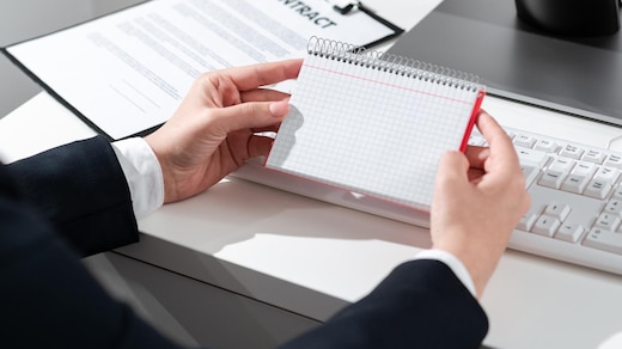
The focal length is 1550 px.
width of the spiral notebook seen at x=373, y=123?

148mm

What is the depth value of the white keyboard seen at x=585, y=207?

1159mm

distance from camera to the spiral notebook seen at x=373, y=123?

1178mm

